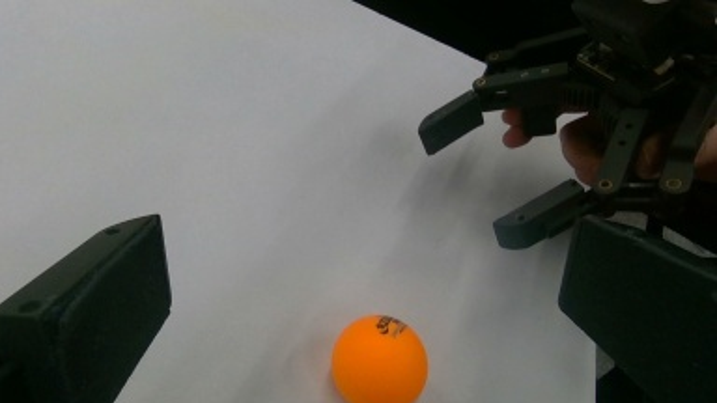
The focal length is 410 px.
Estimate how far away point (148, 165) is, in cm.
23.1
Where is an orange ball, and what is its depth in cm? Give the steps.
Position in the image: (379, 361)
Endpoints: (333, 365), (426, 365)
Span in the image = 426 - 333 = 93 px
Real span ≈ 3.7 cm
Depth = focal length × real span / span in the image = 410 × 3.7 / 93 = 16.3 cm
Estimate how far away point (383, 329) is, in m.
0.161
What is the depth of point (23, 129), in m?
0.225
